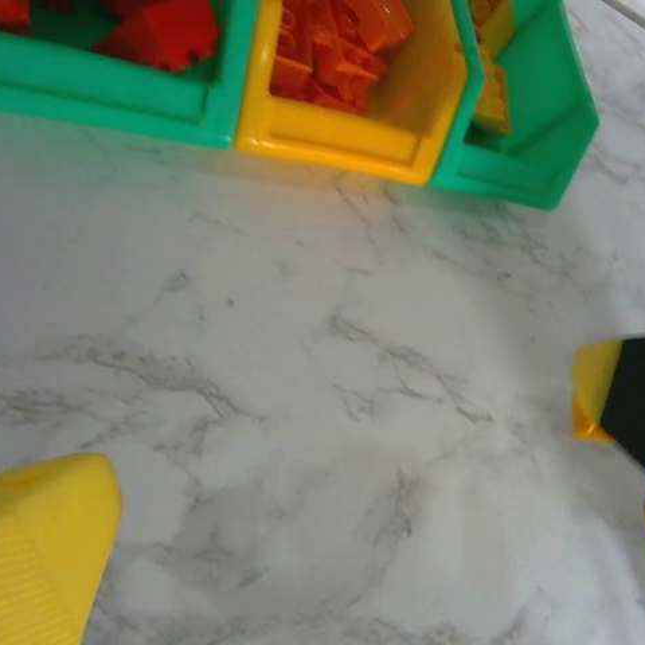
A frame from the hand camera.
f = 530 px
Tell me the gap between the fingertips and the yellow container at pixel (x=395, y=141). Measure in cm.
About 24.2 centimeters.

